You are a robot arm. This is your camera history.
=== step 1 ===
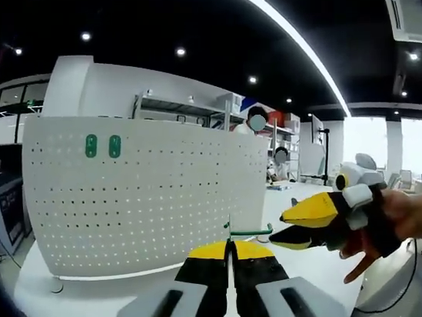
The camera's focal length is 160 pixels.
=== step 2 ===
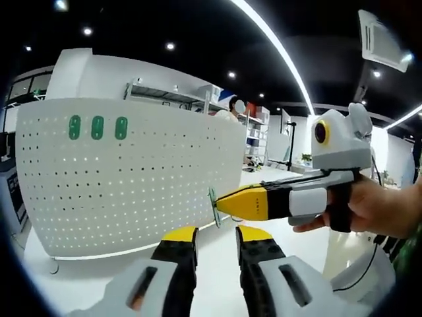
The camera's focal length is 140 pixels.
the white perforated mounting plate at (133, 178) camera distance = 0.263 meters.
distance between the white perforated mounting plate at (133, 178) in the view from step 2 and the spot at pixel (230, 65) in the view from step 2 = 3.542 meters.
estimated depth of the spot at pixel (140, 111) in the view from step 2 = 0.247 meters.
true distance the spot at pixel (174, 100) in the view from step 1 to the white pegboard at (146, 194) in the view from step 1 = 2.192 meters.
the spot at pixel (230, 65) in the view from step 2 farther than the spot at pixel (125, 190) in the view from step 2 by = 2.562 meters.
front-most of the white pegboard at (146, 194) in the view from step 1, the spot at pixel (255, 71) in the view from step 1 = The white pegboard at (146, 194) in the view from step 1.
